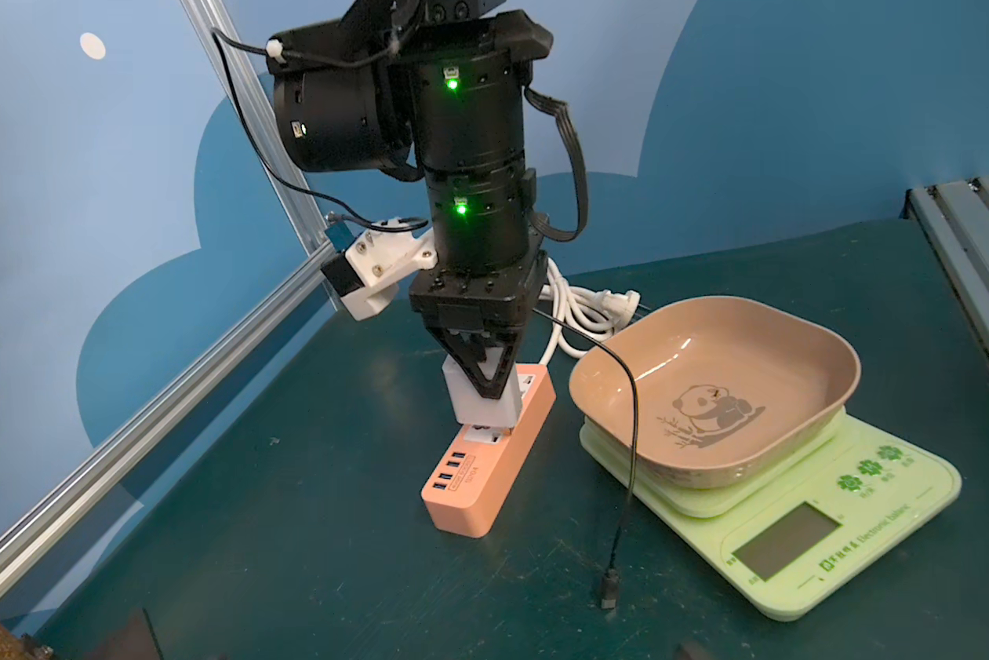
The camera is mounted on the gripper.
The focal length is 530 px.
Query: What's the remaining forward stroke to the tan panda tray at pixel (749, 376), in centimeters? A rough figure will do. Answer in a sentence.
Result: The approach-axis offset between the TCP and the tan panda tray at pixel (749, 376) is 24cm.
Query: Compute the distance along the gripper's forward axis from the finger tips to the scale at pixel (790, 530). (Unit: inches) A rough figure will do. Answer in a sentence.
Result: Along the tool axis, the scale at pixel (790, 530) sits beyond the tool tip by 6in.
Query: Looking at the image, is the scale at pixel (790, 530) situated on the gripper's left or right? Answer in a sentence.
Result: Aligning the TCP with the scale at pixel (790, 530) requires a shift to the right.
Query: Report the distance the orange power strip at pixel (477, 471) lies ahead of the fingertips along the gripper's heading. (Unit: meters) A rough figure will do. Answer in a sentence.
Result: Ignoring sideways offset, the orange power strip at pixel (477, 471) is ahead of the fingertips along the tool axis by 0.24m.
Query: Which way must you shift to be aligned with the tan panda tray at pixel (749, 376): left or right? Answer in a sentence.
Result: Relative to the gripper, the tan panda tray at pixel (749, 376) is on the right.
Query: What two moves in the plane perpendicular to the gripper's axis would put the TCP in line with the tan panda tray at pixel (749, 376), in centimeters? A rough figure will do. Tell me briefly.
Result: You'd move 20cm to the right and 8cm down.
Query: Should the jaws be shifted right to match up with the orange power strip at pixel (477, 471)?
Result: Yes
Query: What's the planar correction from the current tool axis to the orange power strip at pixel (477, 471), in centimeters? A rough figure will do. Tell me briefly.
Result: Shift 2cm to the right and 15cm down.
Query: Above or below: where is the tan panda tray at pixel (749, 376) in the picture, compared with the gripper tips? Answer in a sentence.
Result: The tan panda tray at pixel (749, 376) appears above the gripper tips in the picture.
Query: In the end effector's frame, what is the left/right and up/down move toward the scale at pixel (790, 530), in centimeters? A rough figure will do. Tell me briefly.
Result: You'd move 18cm to the right and 11cm down.
